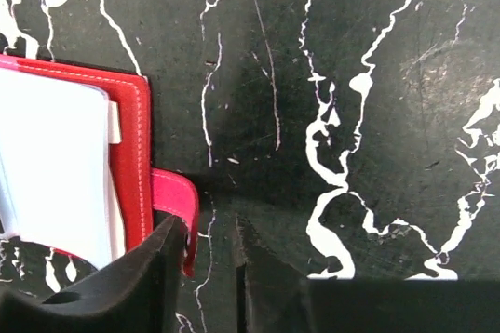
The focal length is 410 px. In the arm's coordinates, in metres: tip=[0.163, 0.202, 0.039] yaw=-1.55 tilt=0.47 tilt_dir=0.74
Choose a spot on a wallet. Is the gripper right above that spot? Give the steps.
Wallet: pixel (11, 134)
Going straight down, the gripper lands at: (226, 185)
Error right in the image ≈ -0.094 m
Error up in the image ≈ 0.018 m
Image right, in the arm's axes = (cos(yaw), sin(yaw)) = (cos(-1.55), sin(-1.55)) = (0.021, -1.000)
Image up, in the arm's axes = (-sin(yaw), cos(yaw)) = (1.000, 0.021)
Move = error right * image right + error up * image up = -0.094 * (0.021, -1.000) + 0.018 * (1.000, 0.021) = (0.016, 0.094) m
Target = tip + move = (0.163, 0.202) + (0.016, 0.094) = (0.179, 0.296) m
Distance to move = sqrt(0.016^2 + 0.094^2) = 0.095 m
Lined up (within 0.02 m)? 0.095 >= 0.02, so no
